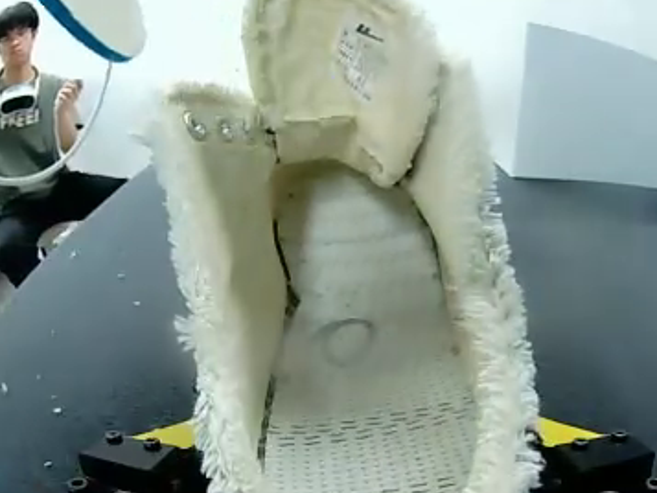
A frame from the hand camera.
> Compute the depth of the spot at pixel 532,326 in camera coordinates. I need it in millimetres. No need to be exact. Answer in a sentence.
It's roughly 149 mm from the lens.
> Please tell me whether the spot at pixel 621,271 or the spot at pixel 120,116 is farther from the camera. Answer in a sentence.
That's the spot at pixel 120,116.
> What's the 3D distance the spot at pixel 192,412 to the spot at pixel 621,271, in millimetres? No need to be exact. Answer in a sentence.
That's roughly 230 mm.
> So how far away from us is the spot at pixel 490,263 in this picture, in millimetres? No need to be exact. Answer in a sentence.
The spot at pixel 490,263 sits about 84 mm away.
